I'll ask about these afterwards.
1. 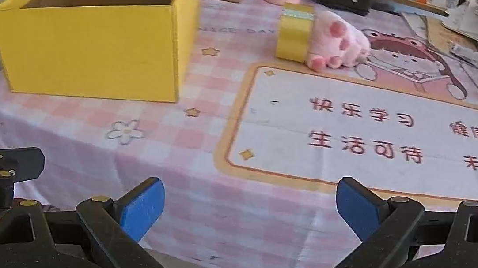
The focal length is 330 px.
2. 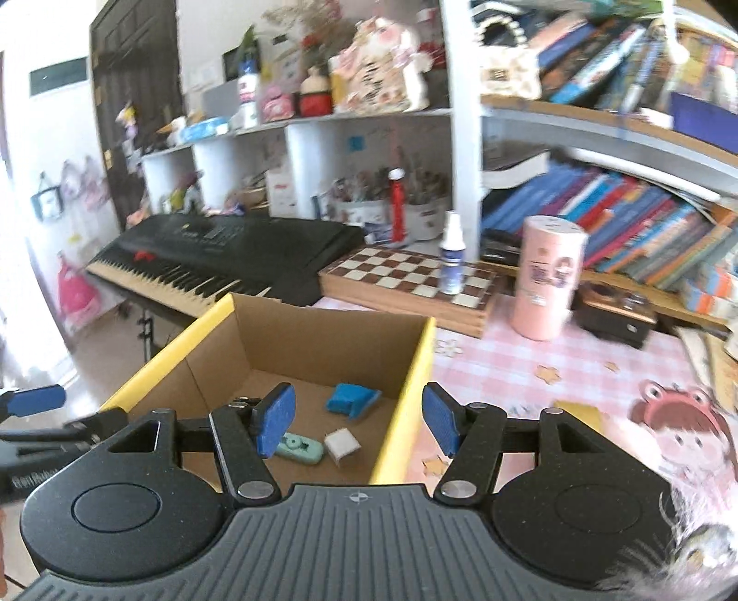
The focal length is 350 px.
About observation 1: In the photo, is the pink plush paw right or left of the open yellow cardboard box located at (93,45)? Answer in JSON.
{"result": "right"}
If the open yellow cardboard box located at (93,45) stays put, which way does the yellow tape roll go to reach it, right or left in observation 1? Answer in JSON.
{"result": "left"}
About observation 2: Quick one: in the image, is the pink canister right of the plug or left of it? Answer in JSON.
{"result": "right"}
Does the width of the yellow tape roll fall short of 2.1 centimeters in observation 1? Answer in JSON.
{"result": false}
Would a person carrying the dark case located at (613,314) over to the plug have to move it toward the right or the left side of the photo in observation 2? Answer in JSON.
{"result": "left"}
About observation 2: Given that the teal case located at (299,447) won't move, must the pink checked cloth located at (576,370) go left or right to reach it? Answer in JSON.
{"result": "left"}
